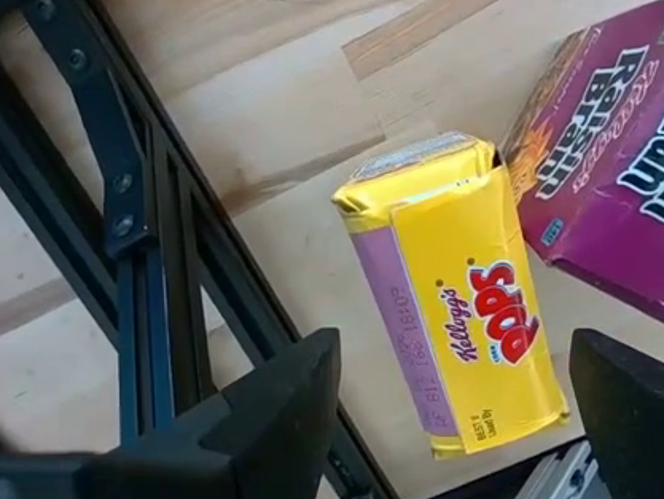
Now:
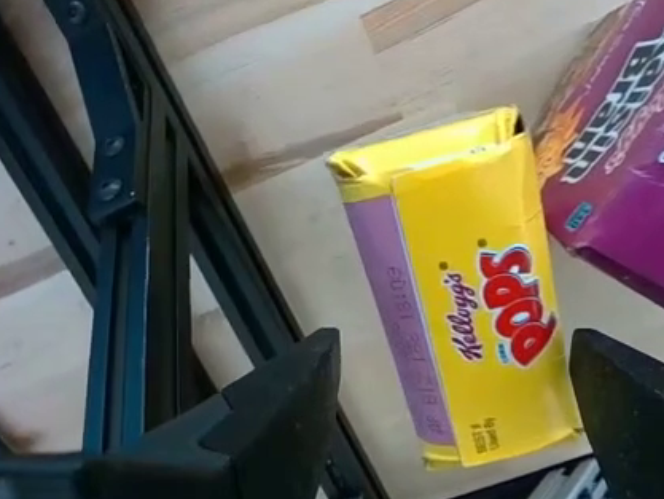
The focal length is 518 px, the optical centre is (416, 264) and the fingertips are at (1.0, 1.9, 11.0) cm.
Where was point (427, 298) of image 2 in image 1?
[427, 311]
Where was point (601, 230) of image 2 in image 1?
[572, 243]
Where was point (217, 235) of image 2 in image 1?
[220, 257]
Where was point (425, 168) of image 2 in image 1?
[420, 201]
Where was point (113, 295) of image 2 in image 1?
[136, 323]
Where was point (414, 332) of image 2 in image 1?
[417, 341]
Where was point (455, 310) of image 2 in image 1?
[452, 320]
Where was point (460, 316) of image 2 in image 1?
[456, 325]
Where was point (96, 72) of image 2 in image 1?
[100, 114]
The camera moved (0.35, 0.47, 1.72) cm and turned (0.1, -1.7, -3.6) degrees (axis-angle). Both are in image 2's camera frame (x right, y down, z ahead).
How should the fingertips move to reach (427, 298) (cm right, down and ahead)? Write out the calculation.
In image 1: (427, 311)
Lens distortion: small
Without the rotation = (427, 311) rotated by (-0.1, 1.7, 3.6) degrees = (439, 313)
Disparity in y = 313 - 298 = 15 px
Pixels from centre = 313 - 264 = 49 px
Depth = (focal length * move down - pixels from centre * move ahead) / disparity = (518 * 0.47 - 49 * 1.72) / 15 = (243.46 - 84.28) / 15 = 159.18 / 15 = 10.6 cm
Right of the camera = (x - centre x) * depth / focal length = (427 - 416) * 10.6 / 518 = 0.2 cm
Down from the camera = (y - centre y) * depth / focal length = (298 - 264) * 10.6 / 518 = 0.7 cm
Offset = (right, down, depth) - fingertips = (0.2, 0.7, 10.6) - (1.0, 1.9, 11.0) = (-0.8, -1.2, -0.4) cm
Between the fingers? maybe
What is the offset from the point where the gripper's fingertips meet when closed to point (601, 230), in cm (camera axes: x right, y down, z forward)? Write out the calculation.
In image 1: (572, 243)
Lens distortion: small
Without the rotation = (572, 243) rotated by (-0.1, 1.7, 3.6) degrees = (590, 254)
Disparity in y = 254 - 230 = 24 px
Pixels from centre = 254 - 264 = -10 px
Depth = (focal length * move down - pixels from centre * move ahead) / disparity = (518 * 0.47 - (-10) * 1.72) / 24 = (243.46 - (-17.2)) / 24 = 260.66 / 24 = 10.9 cm
Right of the camera = (x - centre x) * depth / focal length = (601 - 416) * 10.9 / 518 = 3.9 cm
Down from the camera = (y - centre y) * depth / focal length = (230 - 264) * 10.9 / 518 = -0.7 cm
Offset = (right, down, depth) - fingertips = (3.9, -0.7, 10.9) - (1.0, 1.9, 11.0) = (2.9, -2.6, -0.1) cm
Between the fingers? no
